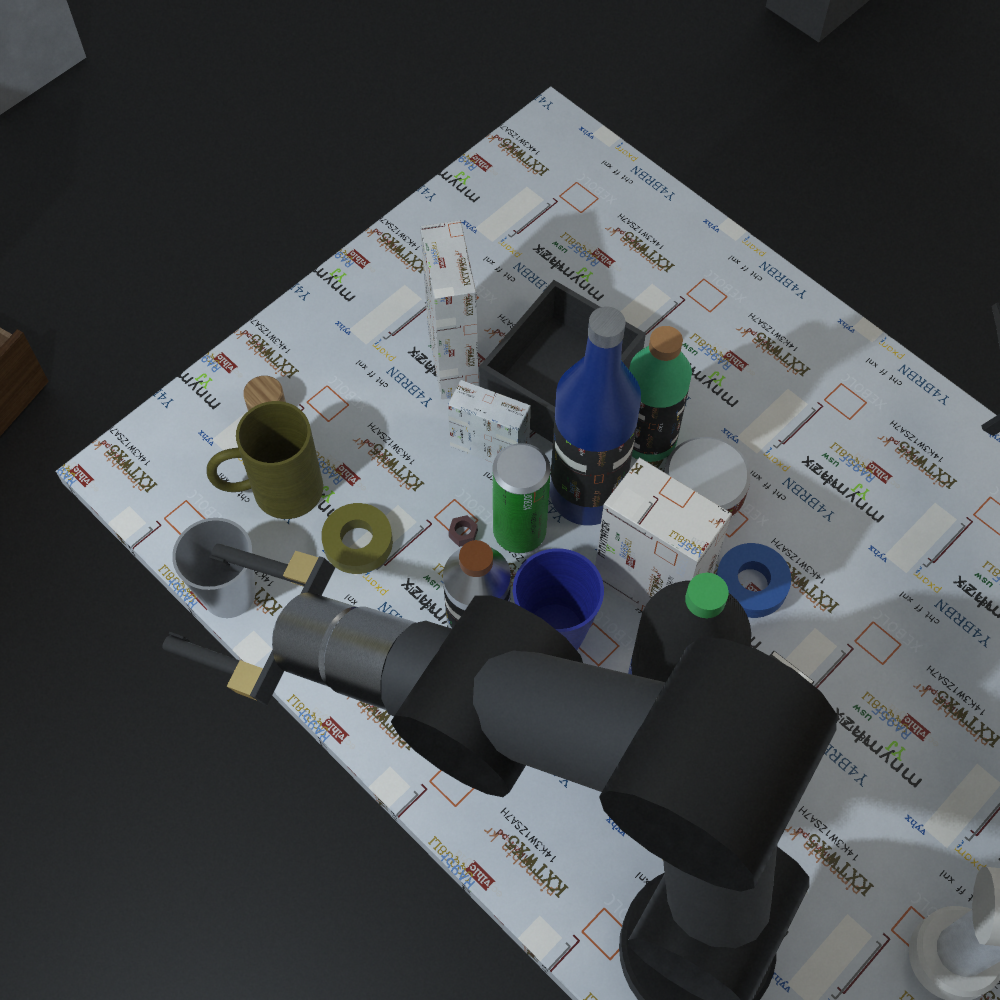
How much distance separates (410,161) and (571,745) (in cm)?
186.6

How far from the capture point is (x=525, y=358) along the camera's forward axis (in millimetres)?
1523

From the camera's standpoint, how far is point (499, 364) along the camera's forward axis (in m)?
1.482

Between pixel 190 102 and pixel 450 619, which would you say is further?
pixel 190 102

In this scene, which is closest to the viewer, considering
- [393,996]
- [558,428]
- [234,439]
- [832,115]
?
[558,428]

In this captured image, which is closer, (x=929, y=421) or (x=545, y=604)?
(x=545, y=604)

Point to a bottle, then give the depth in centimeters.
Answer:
(594,423), 126.6 centimeters

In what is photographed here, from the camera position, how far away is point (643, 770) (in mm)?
805

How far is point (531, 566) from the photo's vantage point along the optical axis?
4.331 feet

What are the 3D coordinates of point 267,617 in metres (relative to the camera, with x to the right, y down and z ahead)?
(-0.224, 0.113, 1.391)

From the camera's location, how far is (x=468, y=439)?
1.447m

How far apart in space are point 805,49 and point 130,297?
1332 mm

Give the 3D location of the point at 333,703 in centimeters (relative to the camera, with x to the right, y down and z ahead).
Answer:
(-15.6, 19.0, 135.1)

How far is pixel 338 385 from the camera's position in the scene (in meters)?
1.511

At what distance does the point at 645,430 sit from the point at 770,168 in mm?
1330

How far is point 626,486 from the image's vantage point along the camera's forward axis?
4.173 feet

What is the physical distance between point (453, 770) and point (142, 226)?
1723mm

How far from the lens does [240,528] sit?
4.368 feet
